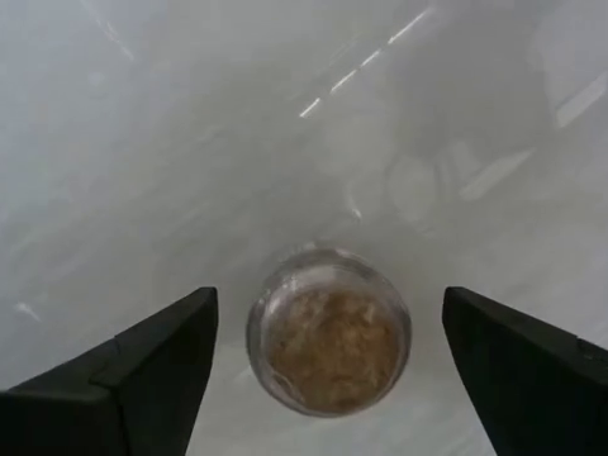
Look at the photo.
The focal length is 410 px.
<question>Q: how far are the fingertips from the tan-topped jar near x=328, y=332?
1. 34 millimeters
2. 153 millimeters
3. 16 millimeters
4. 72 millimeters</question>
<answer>3.</answer>
